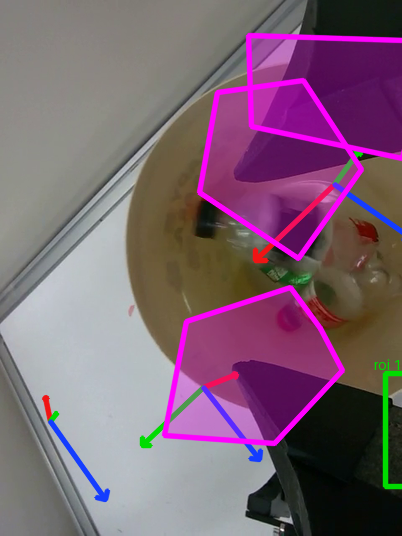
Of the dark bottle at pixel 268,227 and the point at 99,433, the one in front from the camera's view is the dark bottle at pixel 268,227.
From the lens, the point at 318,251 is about 26 cm away.
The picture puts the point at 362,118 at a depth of 8 cm.
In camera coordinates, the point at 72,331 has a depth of 60 cm.
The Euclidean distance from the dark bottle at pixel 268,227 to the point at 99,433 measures 52 cm.
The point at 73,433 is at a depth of 61 cm.
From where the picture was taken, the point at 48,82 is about 34 cm away.
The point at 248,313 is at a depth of 35 cm.
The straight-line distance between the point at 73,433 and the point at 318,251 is 58 cm.
